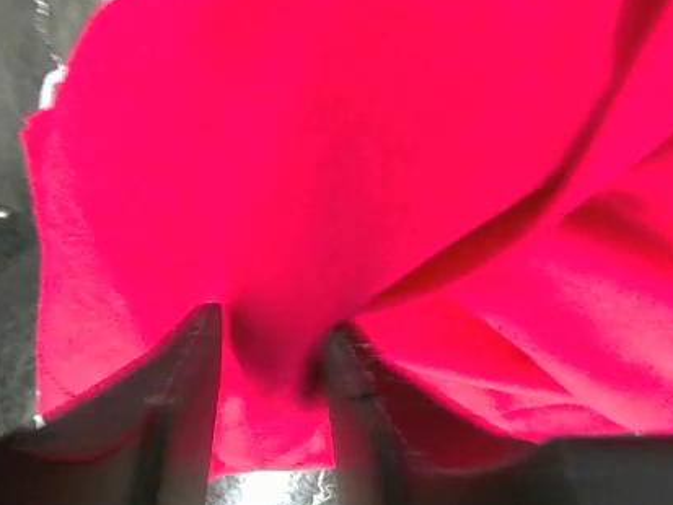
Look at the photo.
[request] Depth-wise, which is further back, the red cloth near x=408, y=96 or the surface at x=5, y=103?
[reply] surface at x=5, y=103
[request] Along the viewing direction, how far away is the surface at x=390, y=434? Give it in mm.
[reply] 80
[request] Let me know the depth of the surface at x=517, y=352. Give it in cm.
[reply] 16.2
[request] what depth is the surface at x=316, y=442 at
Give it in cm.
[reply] 17.1
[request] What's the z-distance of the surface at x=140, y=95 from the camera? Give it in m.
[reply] 0.135
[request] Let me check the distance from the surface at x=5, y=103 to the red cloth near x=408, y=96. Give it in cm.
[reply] 10.3
